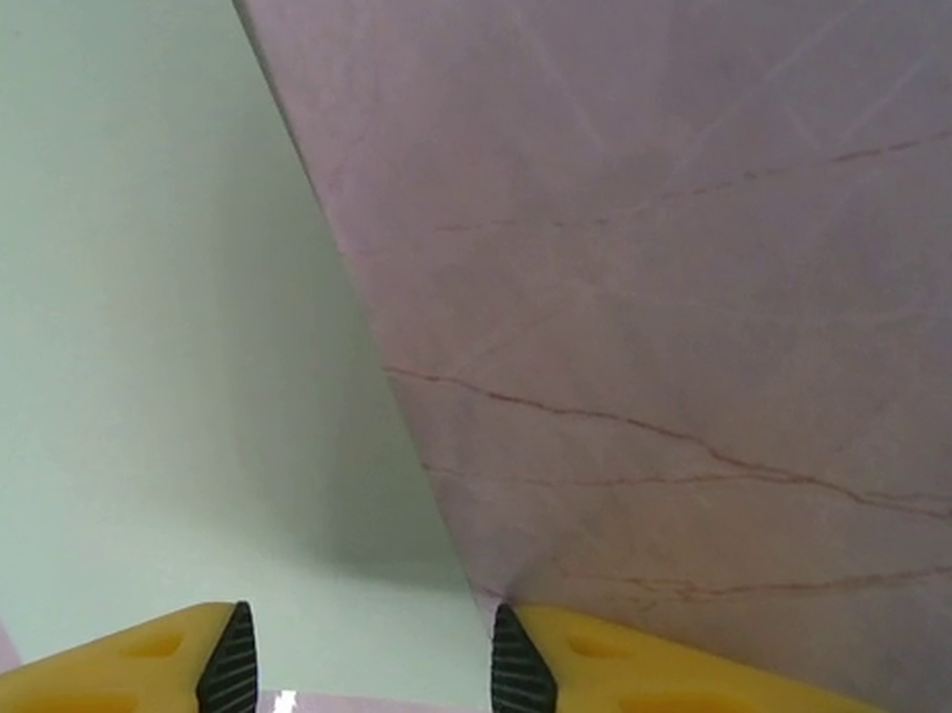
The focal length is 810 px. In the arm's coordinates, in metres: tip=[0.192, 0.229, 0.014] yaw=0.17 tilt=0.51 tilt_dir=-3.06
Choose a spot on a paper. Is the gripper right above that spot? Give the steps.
Paper: pixel (15, 128)
Where the gripper would land: (399, 605)
Gap right in the picture ≈ -0.052 m
Gap up in the picture ≈ 0.055 m
Picture right, in the arm's axes = (cos(yaw), sin(yaw)) = (cos(0.17), sin(0.17)) = (0.986, 0.169)
Picture up, in the arm's axes = (-sin(yaw), cos(yaw)) = (-0.169, 0.986)
Move = gap right × picture right + gap up × picture up = -0.052 × (0.986, 0.169) + 0.055 × (-0.169, 0.986) = (-0.061, 0.045) m
Goal = tip + move = (0.192, 0.229) + (-0.061, 0.045) = (0.131, 0.274) m
Length of the move = √((-0.061)² + 0.045²) = 0.076 m
Lined up (within 0.02 m)? 0.076 ≥ 0.02, so no
